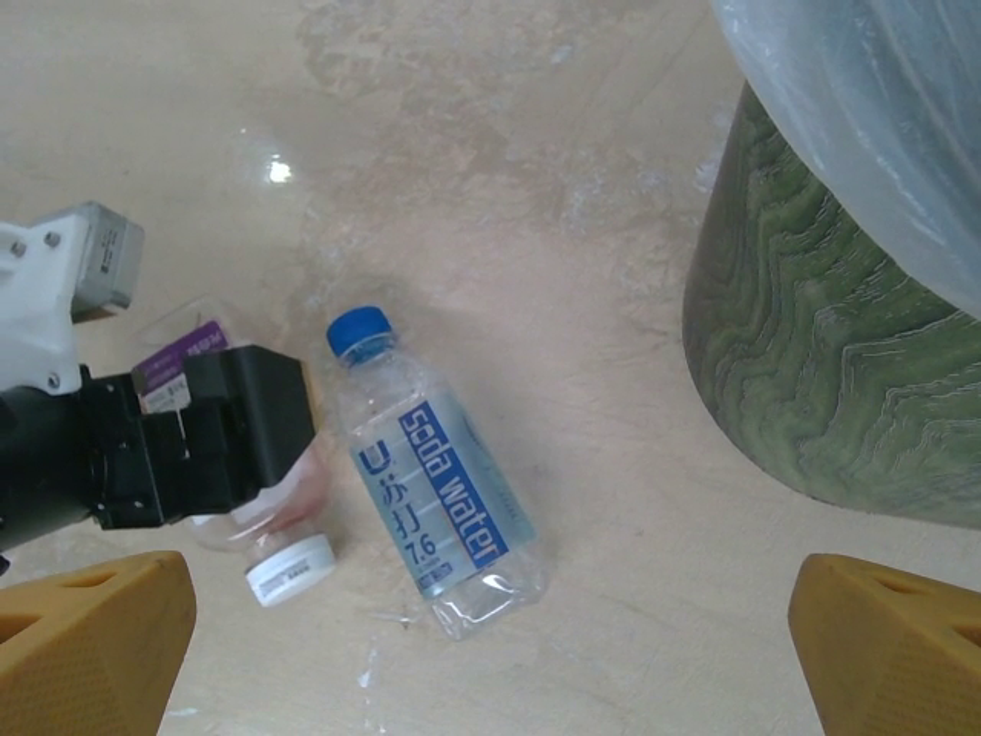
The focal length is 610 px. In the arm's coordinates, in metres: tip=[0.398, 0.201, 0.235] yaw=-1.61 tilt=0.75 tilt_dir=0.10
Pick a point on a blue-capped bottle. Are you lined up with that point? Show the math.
Blue-capped bottle: pixel (462, 529)
Spot straight below the gripper: (548, 548)
Gap right in the picture ≈ -0.033 m
Gap up in the picture ≈ 0.009 m
Picture right, in the arm's axes = (cos(yaw), sin(yaw)) = (cos(-1.61), sin(-1.61)) = (-0.039, -0.999)
Picture up, in the arm's axes = (-sin(yaw), cos(yaw)) = (0.999, -0.039)
Move = gap right × picture right + gap up × picture up = -0.033 × (-0.039, -0.999) + 0.009 × (0.999, -0.039) = (0.010, 0.033) m
New position = tip + move = (0.398, 0.201) + (0.010, 0.033) = (0.408, 0.234) m
Distance to move = √(0.010² + 0.033²) = 0.034 m
Lined up (within 0.02 m)? 0.034 ≥ 0.02, so no
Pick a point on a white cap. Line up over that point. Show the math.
White cap: pixel (304, 563)
Spot straight below the gripper: (548, 548)
Gap right in the picture ≈ -0.111 m
Gap up in the picture ≈ -0.007 m
Picture right, in the arm's axes = (cos(yaw), sin(yaw)) = (cos(-1.61), sin(-1.61)) = (-0.039, -0.999)
Picture up, in the arm's axes = (-sin(yaw), cos(yaw)) = (0.999, -0.039)
Move = gap right × picture right + gap up × picture up = -0.111 × (-0.039, -0.999) + (-0.007) × (0.999, -0.039) = (-0.003, 0.111) m
New position = tip + move = (0.398, 0.201) + (-0.003, 0.111) = (0.395, 0.312) m
Distance to move = √((-0.003)² + 0.111²) = 0.111 m
Lined up before the move (within 0.02 m)? 0.111 ≥ 0.02, so no
